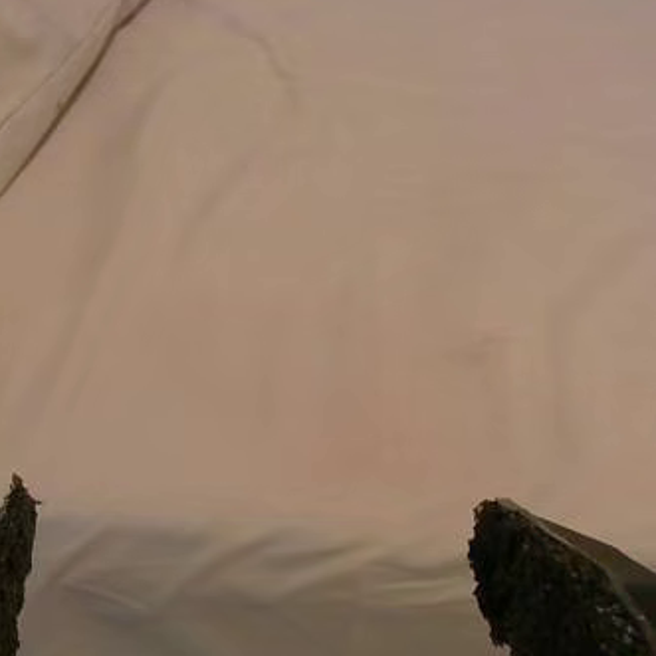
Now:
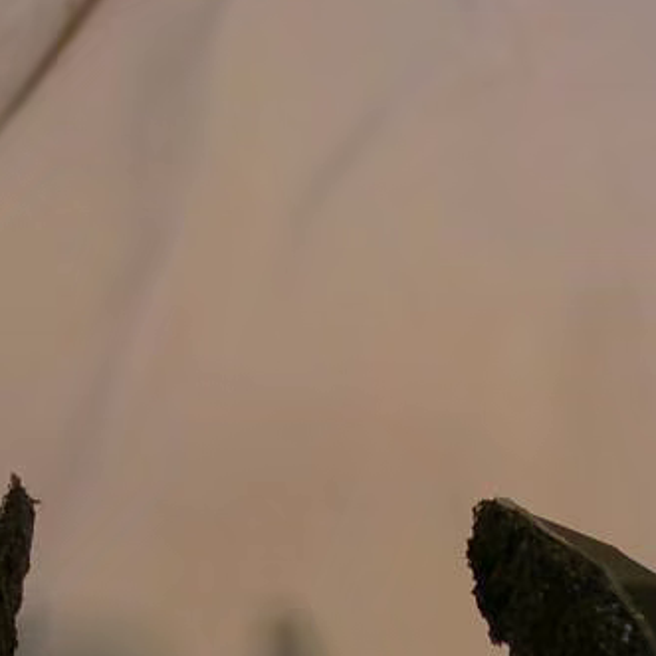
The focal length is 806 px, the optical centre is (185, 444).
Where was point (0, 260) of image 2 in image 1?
[25, 252]
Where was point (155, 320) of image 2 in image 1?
[116, 282]
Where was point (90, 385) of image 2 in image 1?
[80, 317]
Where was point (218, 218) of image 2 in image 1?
[151, 226]
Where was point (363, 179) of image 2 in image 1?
[236, 201]
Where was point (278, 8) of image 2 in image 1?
[187, 98]
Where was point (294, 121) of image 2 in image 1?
[195, 168]
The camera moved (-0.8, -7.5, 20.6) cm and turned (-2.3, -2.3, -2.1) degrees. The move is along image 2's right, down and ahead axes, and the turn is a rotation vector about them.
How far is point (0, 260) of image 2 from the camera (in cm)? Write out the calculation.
Match in image 1: (25, 252)
Lens distortion: small
With the camera's turn undone = (25, 252) rotated by (2.3, 2.3, 2.1) degrees = (65, 214)
Parallax in x = 65 - 0 = 65 px
Pixels from centre = 65 - 185 = -120 px
Depth = (focal length × move right - pixels from centre × move ahead) / parallax = (806 × (-0.8) - (-120) × 20.6) / 65 = (-644.8 - (-2472)) / 65 = 1827.2 / 65 = 28.1 cm
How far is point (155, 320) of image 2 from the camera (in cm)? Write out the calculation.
Match in image 1: (116, 282)
Lens distortion: small
With the camera's turn undone = (116, 282) rotated by (2.3, 2.3, 2.1) degrees = (155, 247)
Parallax in y = 247 - 320 = -73 px
Pixels from centre = 247 - 444 = -197 px
Depth = (focal length × move down - pixels from centre × move ahead) / parallax = (806 × (-7.5) - (-197) × 20.6) / (-73) = (-6045 - (-4058.2)) / (-73) = -1986.8 / (-73) = 27.2 cm
